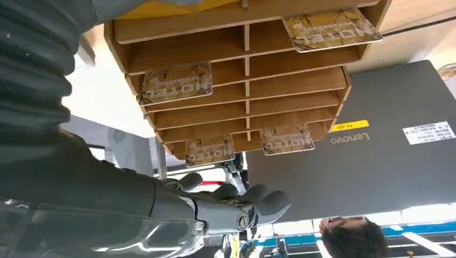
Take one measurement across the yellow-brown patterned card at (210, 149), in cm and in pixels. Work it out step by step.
Real size: about 5.3 cm
Opposite edges: (186, 154), (233, 146)
Apparent size = sqrt((233 - 186)^2 + (154 - 146)^2) = 48 px
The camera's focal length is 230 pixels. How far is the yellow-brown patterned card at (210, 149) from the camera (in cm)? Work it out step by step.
Depth = focal length * real size / apparent size = 230 * 5.3 / 48 = 25.4 cm
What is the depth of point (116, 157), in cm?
147.6
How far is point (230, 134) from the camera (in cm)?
26.9
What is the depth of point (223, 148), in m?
0.259
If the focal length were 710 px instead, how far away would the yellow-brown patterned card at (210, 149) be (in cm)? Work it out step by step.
Depth = focal length * real size / apparent size = 710 * 5.3 / 48 = 78.4 cm
